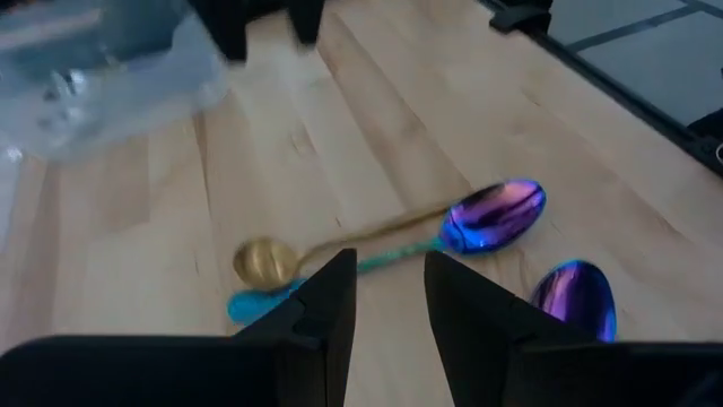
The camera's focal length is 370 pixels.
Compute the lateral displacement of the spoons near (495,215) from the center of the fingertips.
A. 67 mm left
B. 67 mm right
B. 67 mm right

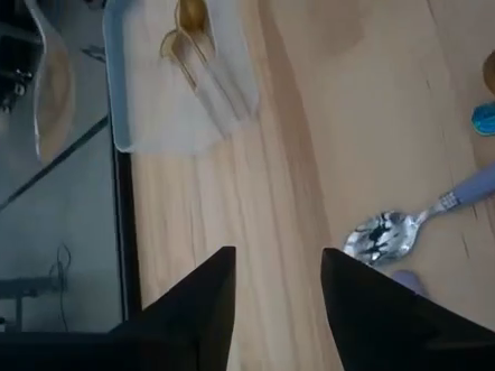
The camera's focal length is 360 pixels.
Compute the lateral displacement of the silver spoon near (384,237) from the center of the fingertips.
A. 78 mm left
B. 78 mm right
B. 78 mm right

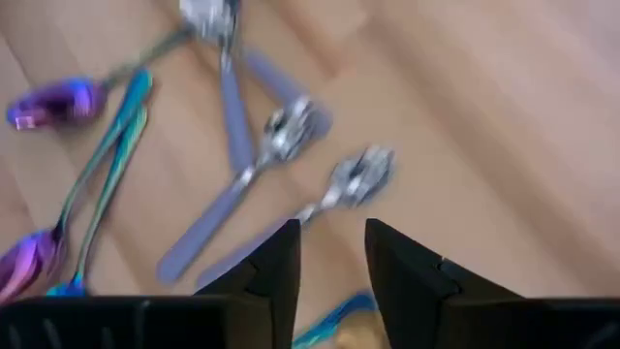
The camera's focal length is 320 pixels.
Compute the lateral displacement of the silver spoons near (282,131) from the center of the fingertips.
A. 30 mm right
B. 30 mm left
B. 30 mm left

